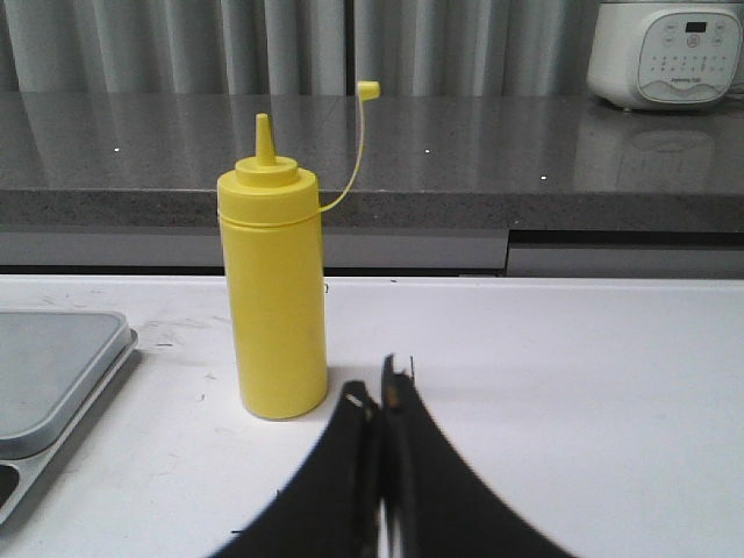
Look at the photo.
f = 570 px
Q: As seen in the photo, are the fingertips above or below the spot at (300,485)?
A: above
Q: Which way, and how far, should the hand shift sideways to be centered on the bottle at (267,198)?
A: 6.2 cm to the left
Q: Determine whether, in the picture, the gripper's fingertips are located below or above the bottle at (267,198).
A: below
